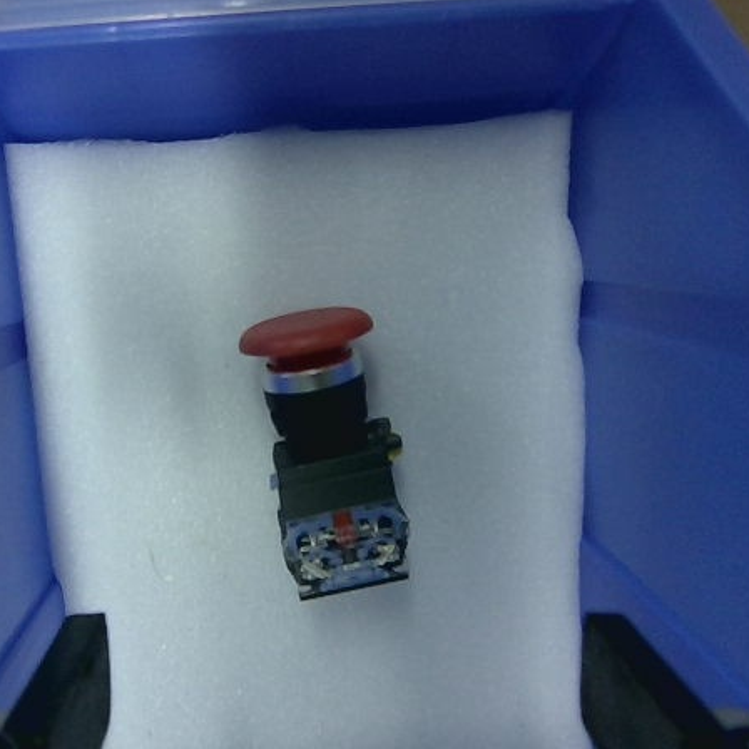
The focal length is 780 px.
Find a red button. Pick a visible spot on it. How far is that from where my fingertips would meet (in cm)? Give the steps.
Where the fingertips would meet: at (352, 629), depth ≈ 16.0 cm
Red button: at (300, 340), depth ≈ 21.0 cm
Ahead = object depth - fingertip depth = 21.0 - 16.0 = 5.0 cm
Right of the fingertips ≈ -1.0 cm
Down from the fingertips ≈ -6.0 cm
Distance = sqrt(ahead^2 + right^2 + down^2) = sqrt(5.0^2 + (-1.0)^2 + (-6.0)^2) = 7.9 cm
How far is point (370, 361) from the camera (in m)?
0.242
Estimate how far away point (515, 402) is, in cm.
24.4
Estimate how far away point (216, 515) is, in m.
0.247
